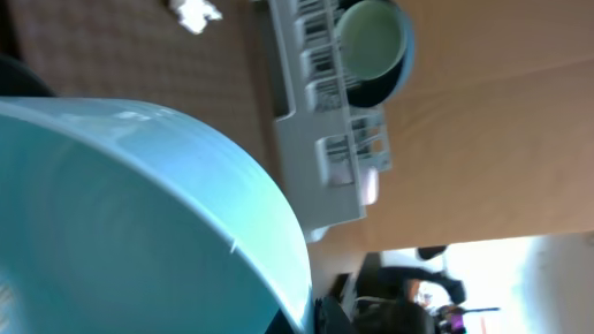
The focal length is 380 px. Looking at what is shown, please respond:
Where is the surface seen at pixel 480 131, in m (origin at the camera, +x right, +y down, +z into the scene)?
(0.464, -0.088, 0.934)

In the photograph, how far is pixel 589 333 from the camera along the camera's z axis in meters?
2.784

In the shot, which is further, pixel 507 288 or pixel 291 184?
pixel 507 288

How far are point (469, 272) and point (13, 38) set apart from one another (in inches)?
129.24

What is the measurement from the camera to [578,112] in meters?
0.871

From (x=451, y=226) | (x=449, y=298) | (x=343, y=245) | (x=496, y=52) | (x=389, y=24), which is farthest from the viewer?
(x=449, y=298)

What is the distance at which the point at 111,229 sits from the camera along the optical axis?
128 mm

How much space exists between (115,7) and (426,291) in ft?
9.757

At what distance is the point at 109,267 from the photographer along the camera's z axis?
0.435 feet

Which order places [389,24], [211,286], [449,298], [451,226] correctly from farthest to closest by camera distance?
[449,298] > [451,226] > [389,24] > [211,286]

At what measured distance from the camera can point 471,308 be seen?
2.945 metres

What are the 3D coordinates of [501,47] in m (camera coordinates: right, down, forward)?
(0.496, -0.289, 0.901)

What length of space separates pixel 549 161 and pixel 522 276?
243.1cm

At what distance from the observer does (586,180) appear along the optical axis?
0.883 meters

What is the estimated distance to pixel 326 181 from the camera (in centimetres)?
47.8

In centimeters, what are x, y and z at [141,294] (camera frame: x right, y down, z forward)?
(-5.7, 4.6, 13.5)

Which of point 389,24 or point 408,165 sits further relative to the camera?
point 408,165

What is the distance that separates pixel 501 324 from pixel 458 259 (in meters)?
0.603

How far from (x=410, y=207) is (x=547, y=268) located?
2519mm

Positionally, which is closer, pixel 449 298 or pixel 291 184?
pixel 291 184

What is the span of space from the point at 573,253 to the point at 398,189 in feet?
8.477

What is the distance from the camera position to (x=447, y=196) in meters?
0.977

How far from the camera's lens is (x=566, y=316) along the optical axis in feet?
9.225
